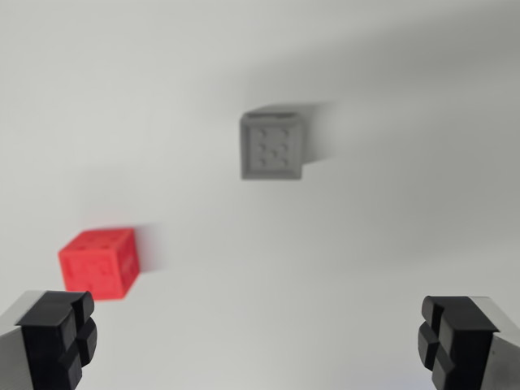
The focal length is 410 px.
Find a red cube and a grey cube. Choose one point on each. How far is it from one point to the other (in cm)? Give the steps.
Red cube: at (100, 262), depth ≈ 39.3 cm
Grey cube: at (271, 136), depth ≈ 35.8 cm
Gap in the image plane ≈ 19.9 cm
Depth gap = 39.3 - 35.8 = 3.5 cm
Straight-line distance = sqrt(gap in the image plane^2 + depth gap^2) = sqrt(19.9^2 + 3.5^2) = 20.2 cm
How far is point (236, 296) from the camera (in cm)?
45.7
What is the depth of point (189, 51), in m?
0.387
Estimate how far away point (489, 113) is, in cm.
40.1
